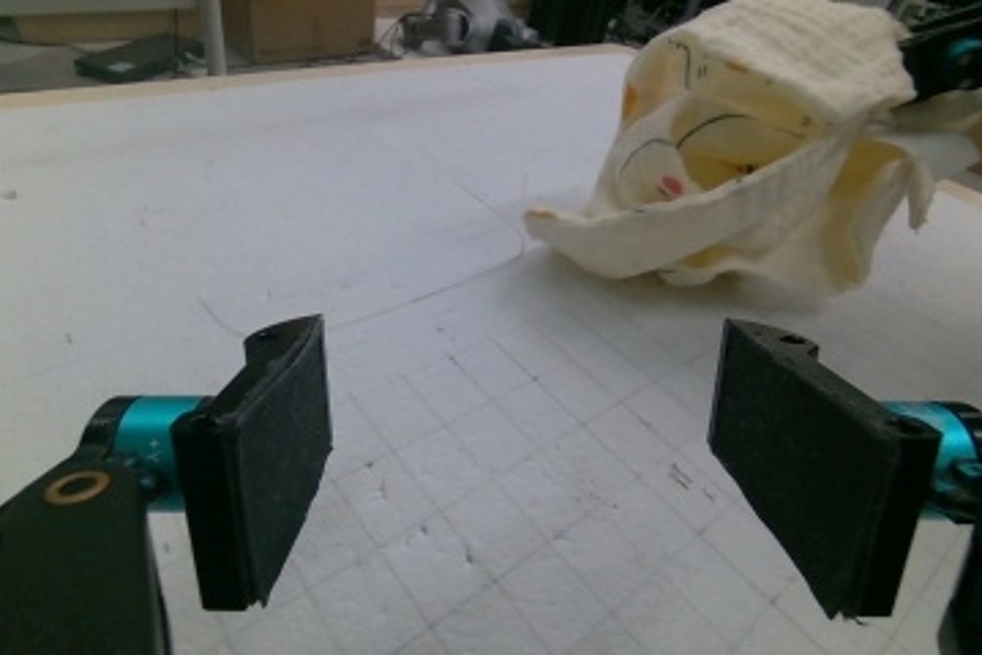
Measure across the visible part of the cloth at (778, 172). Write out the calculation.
Physical size ~ 12.2 cm
Edges: (631, 68), (876, 241)
Size in the image = sqrt((876 - 631)**2 + (241 - 68)**2) = 300 px
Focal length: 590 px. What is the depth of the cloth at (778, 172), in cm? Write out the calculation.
Depth = focal length * physical size / size in the image = 590 * 12.2 / 300 = 24.0 cm
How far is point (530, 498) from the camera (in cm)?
17.3
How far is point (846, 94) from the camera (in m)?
0.203
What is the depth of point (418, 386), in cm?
20.0
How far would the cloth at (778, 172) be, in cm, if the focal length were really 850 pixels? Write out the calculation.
Depth = focal length * physical size / size in the image = 850 * 12.2 / 300 = 34.6 cm
